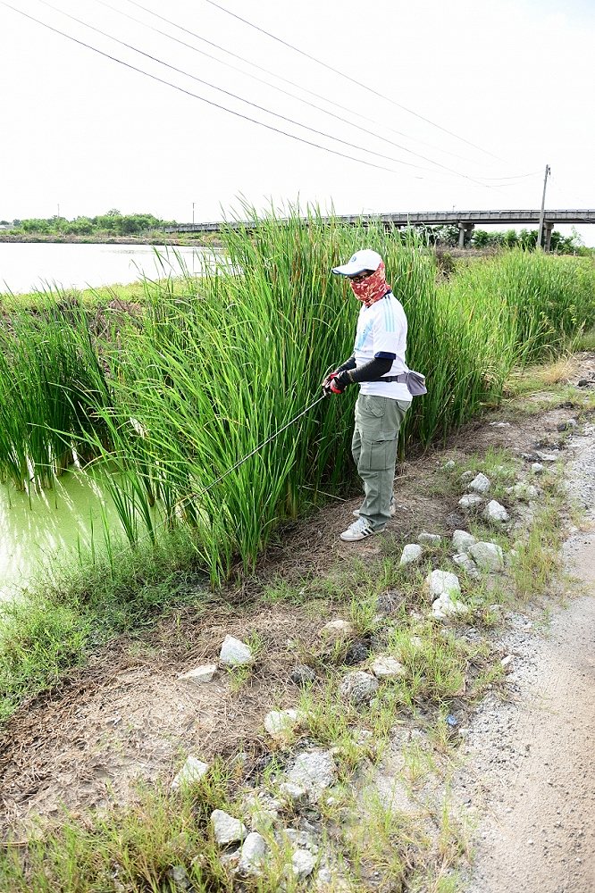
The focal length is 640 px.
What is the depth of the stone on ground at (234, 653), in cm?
254.5
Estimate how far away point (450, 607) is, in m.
2.796
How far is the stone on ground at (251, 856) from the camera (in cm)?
171.9
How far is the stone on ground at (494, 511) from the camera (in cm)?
372.4
